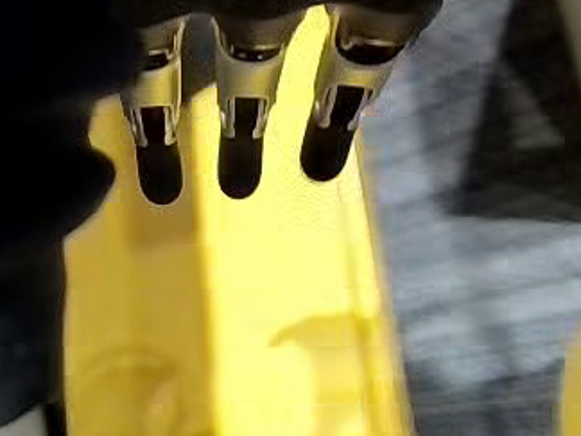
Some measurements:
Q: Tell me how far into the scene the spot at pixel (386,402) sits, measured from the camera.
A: 14.6 inches
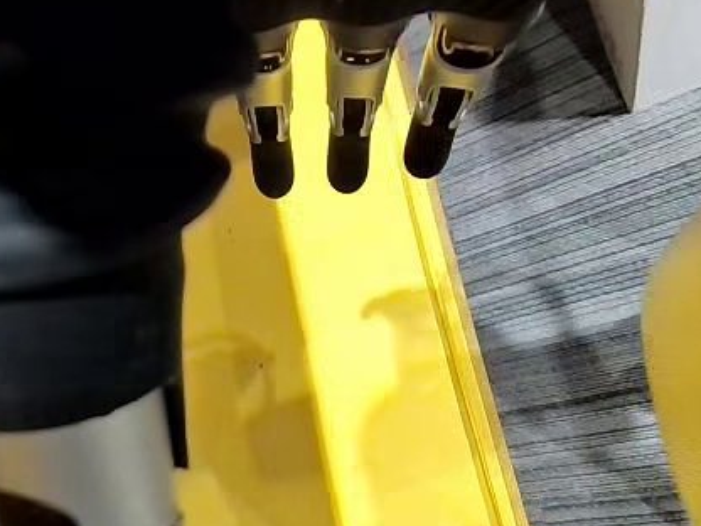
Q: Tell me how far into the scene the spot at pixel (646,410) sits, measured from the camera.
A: 19.7 inches
